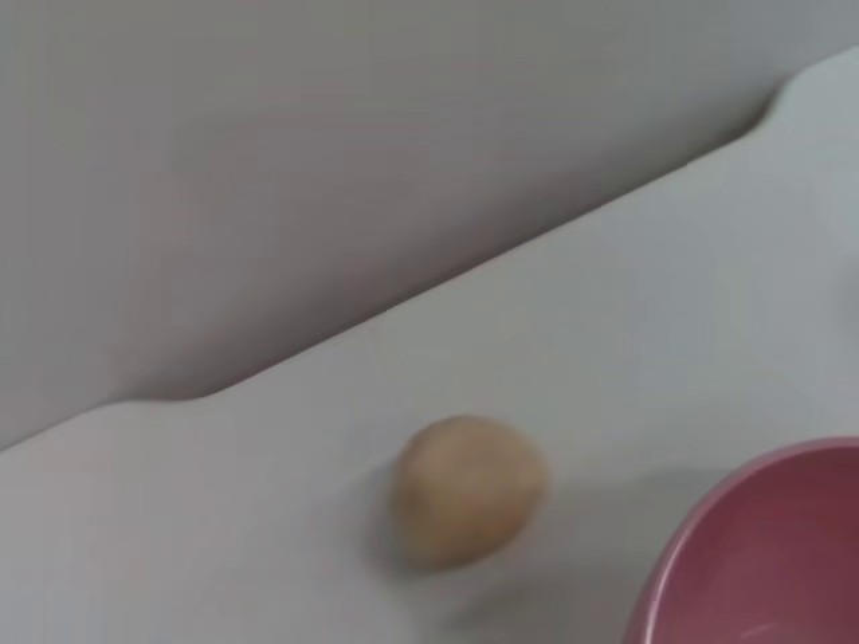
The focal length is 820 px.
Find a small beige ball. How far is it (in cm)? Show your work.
Position in the image: (469, 487)
Opposite edges: (457, 418), (476, 561)
Size in the image = √((476 - 457)² + (561 - 418)²) = 144 px
Real size ≈ 5.4 cm
Distance from the camera = focal length × real size / size in the image = 820 × 5.4 / 144 = 30.8 cm
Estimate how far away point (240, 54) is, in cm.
29.6
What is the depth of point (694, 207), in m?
0.413
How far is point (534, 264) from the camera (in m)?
0.404
